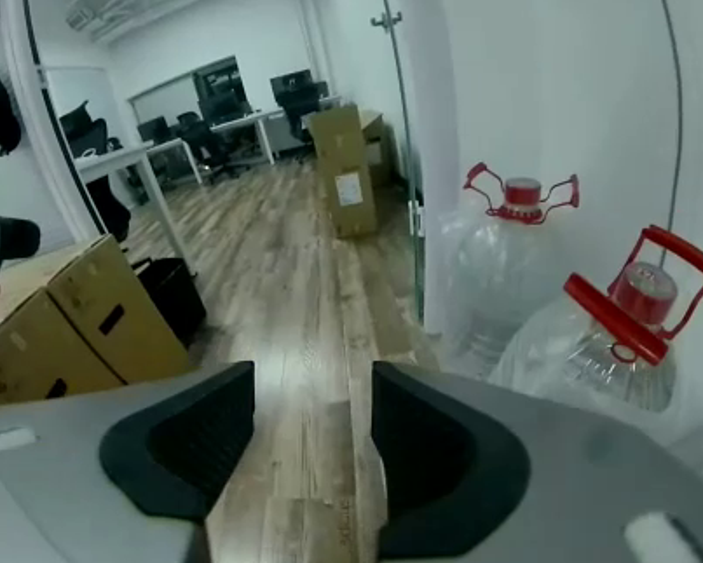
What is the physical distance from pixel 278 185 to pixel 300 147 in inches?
56.08

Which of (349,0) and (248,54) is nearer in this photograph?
(349,0)

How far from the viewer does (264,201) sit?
2.164m

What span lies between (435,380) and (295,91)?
3446mm

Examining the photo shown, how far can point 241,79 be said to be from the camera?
114.58 inches

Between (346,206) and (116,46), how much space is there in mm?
4989

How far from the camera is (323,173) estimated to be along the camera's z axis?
3.864 ft

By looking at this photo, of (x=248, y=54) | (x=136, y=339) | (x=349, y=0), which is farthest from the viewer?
(x=248, y=54)

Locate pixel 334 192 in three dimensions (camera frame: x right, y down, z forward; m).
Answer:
(-0.080, -0.437, 1.242)

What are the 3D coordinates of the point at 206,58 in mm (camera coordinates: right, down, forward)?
(-2060, -3238, 2620)

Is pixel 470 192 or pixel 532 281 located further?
pixel 470 192

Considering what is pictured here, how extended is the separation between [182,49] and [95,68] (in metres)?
1.520

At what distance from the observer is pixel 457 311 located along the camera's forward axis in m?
0.533

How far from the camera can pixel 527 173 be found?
52.1 centimetres

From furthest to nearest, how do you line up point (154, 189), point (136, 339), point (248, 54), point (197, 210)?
point (248, 54)
point (197, 210)
point (154, 189)
point (136, 339)

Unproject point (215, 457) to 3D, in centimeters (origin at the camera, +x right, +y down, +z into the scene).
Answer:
(-4.6, 6.5, 8.0)

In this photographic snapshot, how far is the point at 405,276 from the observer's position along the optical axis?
108.4 centimetres

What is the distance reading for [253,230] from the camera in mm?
1687

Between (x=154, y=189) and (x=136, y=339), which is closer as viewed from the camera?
(x=136, y=339)

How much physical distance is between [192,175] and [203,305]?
3.532 metres

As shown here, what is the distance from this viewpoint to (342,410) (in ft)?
2.240

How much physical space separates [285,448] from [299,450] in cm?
3.6

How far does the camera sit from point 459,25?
0.345 m
